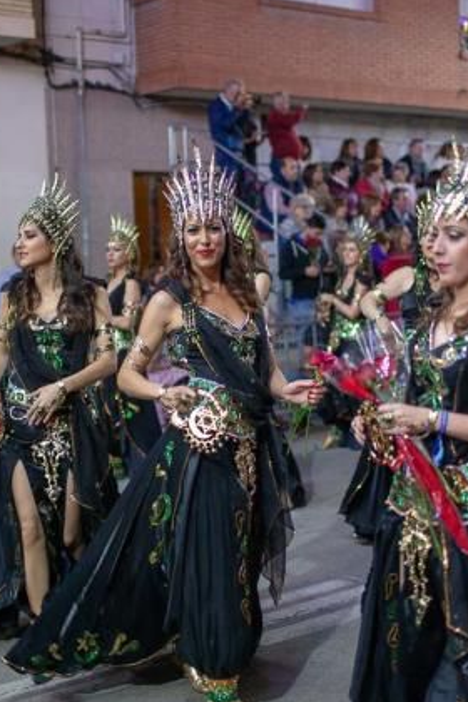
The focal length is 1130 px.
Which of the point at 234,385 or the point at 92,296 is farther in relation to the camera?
the point at 92,296

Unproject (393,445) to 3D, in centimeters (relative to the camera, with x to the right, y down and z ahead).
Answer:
(54, 32, 378)

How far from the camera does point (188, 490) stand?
15.8ft

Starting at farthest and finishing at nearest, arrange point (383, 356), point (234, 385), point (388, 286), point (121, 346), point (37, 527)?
1. point (121, 346)
2. point (388, 286)
3. point (37, 527)
4. point (234, 385)
5. point (383, 356)

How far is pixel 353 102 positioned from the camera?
19.3m

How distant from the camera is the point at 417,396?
3.86 m

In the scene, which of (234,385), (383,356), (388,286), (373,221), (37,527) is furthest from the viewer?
(373,221)

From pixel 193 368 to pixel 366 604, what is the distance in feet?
4.52

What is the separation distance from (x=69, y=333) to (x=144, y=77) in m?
12.1

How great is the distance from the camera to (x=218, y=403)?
4.82m

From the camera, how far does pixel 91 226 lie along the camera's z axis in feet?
55.5

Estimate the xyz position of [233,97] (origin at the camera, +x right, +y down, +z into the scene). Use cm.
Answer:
(-1, -332, 1491)

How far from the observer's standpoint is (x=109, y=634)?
4.98 metres

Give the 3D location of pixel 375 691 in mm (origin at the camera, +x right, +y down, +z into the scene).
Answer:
(496, 1195, 3934)

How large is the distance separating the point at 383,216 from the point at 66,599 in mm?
11938

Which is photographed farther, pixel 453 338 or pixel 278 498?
pixel 278 498

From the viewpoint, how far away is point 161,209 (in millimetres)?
17739

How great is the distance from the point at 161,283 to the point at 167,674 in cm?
196

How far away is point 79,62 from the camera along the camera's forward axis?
16.6 metres

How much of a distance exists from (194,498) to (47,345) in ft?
4.64

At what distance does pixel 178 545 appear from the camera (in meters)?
4.78

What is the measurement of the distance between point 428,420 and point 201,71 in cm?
1410

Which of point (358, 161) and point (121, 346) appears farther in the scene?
point (358, 161)
